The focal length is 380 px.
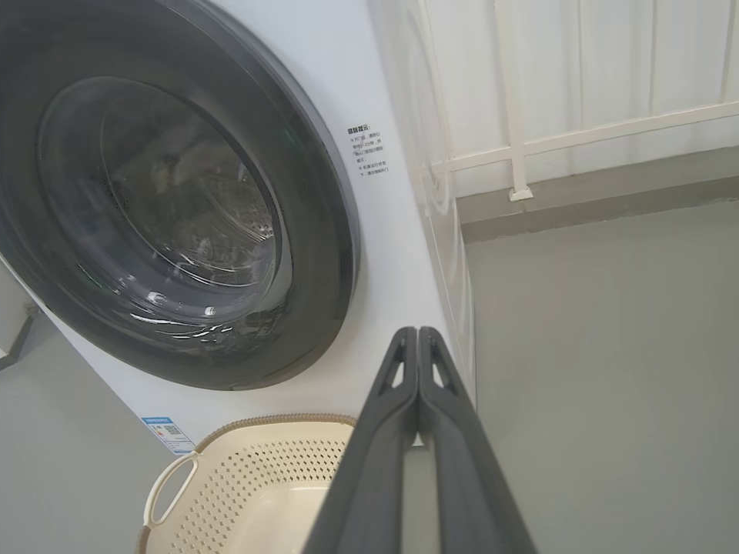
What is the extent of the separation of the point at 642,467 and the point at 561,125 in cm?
110.1

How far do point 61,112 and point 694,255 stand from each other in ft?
3.930

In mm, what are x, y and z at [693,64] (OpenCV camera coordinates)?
(940, -626, 1025)

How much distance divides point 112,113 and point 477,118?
3.594 feet

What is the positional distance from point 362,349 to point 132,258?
0.347 metres

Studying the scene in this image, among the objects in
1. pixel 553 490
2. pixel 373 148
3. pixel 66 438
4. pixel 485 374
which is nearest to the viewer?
pixel 373 148

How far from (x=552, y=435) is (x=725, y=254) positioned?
67.9cm

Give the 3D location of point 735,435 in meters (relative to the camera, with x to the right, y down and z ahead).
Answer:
(0.514, 0.222, 0.452)

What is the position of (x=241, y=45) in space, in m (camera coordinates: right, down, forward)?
(-0.103, -0.187, 0.326)

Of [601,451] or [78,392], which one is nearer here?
[601,451]

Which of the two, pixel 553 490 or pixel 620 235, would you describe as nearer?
pixel 553 490

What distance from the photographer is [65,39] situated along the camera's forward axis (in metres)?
0.371

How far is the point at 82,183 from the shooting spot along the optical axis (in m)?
0.516

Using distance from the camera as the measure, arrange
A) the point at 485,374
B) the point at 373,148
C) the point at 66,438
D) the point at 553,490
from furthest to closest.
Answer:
the point at 66,438
the point at 485,374
the point at 553,490
the point at 373,148

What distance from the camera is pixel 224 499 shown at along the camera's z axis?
1.955 ft

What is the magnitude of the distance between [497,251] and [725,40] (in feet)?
2.856

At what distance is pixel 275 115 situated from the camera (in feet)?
1.121

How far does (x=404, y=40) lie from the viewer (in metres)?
0.441

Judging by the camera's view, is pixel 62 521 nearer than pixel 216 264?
No

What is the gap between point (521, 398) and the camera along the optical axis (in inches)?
25.01

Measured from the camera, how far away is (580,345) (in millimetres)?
701

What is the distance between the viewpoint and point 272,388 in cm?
58.8

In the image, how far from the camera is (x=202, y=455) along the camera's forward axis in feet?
1.928
